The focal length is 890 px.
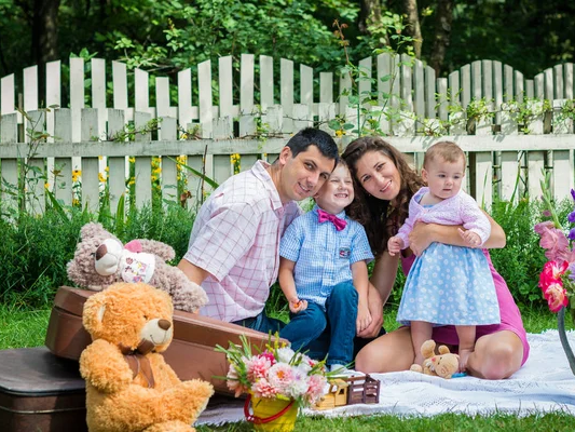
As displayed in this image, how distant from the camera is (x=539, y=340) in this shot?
505 centimetres

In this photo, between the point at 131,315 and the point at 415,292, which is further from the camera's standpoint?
the point at 415,292

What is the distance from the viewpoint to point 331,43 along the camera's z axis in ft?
34.8

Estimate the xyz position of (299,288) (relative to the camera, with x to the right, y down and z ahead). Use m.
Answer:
(0.06, 0.36, 4.44)

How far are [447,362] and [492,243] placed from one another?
25.4 inches

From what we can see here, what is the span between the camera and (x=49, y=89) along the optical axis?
24.9 ft

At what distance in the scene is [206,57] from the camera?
9671 millimetres

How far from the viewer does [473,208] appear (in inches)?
169

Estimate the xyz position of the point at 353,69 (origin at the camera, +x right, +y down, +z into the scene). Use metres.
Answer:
(0.50, -1.11, 6.77)

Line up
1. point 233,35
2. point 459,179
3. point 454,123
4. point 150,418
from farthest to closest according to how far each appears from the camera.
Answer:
point 233,35
point 454,123
point 459,179
point 150,418

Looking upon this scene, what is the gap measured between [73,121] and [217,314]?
10.6 ft

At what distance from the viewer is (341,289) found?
434cm

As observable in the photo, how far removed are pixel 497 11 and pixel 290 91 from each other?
818 cm

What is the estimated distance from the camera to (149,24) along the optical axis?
12374mm

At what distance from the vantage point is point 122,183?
267 inches

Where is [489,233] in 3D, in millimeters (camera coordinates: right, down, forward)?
(973, 86, 4283)

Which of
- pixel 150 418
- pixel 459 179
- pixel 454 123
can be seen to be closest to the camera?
pixel 150 418

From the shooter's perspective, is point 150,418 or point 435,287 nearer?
point 150,418

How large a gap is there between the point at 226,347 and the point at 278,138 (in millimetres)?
3459

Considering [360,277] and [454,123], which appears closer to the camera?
[360,277]

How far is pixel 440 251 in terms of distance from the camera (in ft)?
14.1

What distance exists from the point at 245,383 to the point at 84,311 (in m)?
0.63

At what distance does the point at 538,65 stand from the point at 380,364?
10.1 meters
